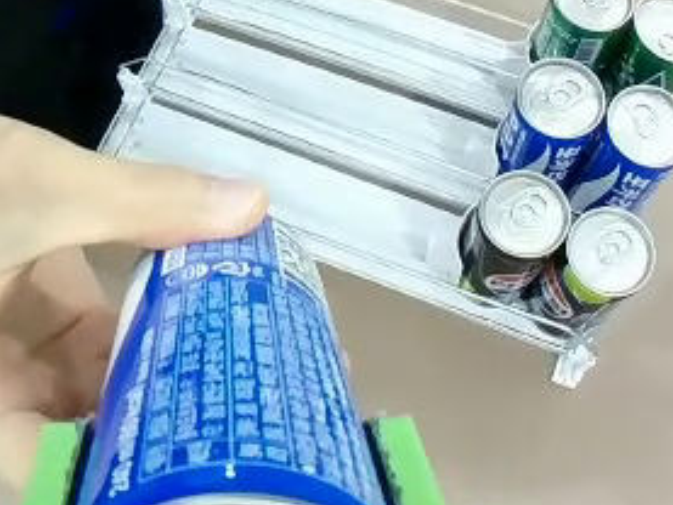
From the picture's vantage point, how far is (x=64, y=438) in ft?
0.43

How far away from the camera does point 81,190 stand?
20.2 centimetres

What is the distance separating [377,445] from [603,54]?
446 millimetres

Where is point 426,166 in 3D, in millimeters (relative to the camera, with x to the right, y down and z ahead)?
(65, -61, 619)

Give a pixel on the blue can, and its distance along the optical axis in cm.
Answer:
[232,430], 11.3 cm

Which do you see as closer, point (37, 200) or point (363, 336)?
point (37, 200)

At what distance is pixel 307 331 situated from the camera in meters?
0.15

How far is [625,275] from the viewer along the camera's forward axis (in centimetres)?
47.2

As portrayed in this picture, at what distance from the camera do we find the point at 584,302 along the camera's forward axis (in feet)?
1.62

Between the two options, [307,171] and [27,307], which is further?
[307,171]

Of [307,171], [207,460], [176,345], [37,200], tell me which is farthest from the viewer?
[307,171]

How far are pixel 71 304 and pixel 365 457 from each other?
0.518 feet

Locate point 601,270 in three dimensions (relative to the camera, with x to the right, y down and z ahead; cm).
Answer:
(14.8, 1.1, 47.2)

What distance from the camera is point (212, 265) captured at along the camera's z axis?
0.555 ft

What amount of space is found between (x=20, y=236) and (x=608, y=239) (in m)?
0.36

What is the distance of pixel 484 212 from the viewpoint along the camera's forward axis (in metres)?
0.48

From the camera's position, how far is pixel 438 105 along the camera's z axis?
2.089ft

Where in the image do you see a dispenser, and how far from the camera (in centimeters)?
(309, 78), 64.2 centimeters

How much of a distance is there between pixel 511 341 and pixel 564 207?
13.5 centimetres
